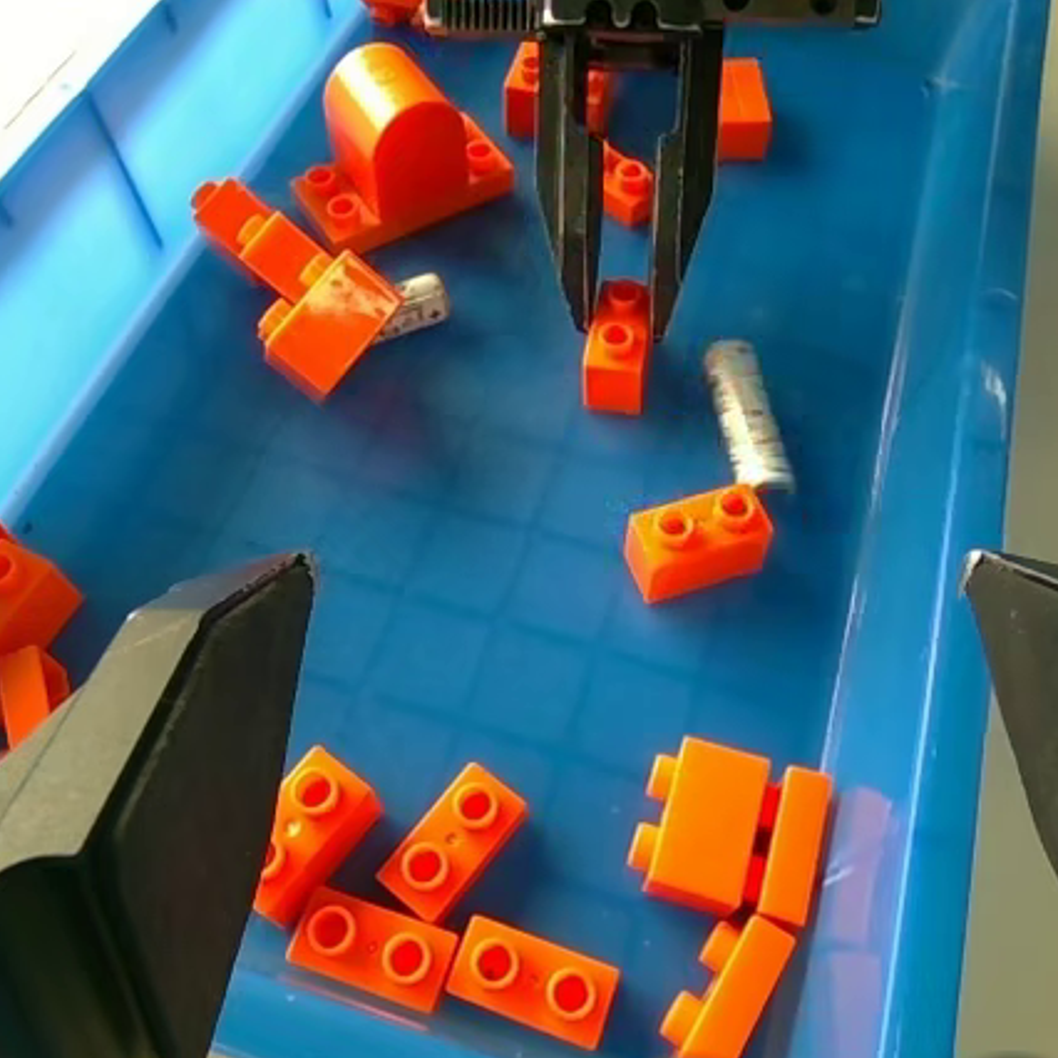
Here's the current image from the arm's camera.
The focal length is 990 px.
An arrow in the image starts at the orange brick at <510, 974> and ends at the battery at <753, 445>. Ignoring vertical movement, which way does it point, left or right? Answer: right
Turn this photo 90° to the right: does the orange brick at <510, 974> end up below or above the battery at <753, 445>? Answer: above
Suppose you tipped the photo onto its side so its top edge faced right. Which of the orange brick at <510, 974> or the battery at <753, 445> would sit nearer the left edge? Answer: the orange brick
